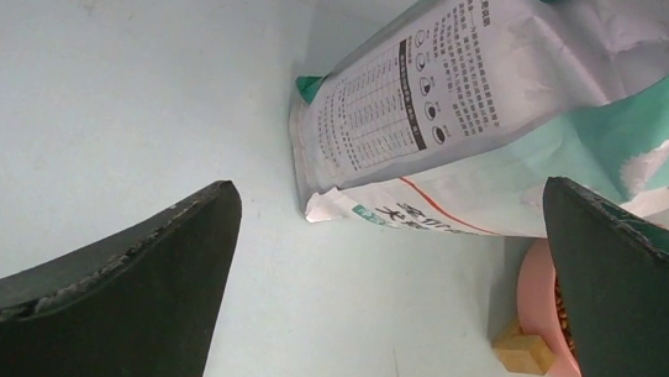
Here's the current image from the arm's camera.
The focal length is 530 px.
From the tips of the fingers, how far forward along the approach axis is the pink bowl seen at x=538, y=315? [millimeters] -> 55 mm
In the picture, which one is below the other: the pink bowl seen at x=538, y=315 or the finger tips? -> The pink bowl seen at x=538, y=315
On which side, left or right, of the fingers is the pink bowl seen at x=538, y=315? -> Right
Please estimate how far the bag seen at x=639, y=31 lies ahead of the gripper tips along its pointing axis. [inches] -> 2.3 in
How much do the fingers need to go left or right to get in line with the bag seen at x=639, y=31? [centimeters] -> 8.5 cm right
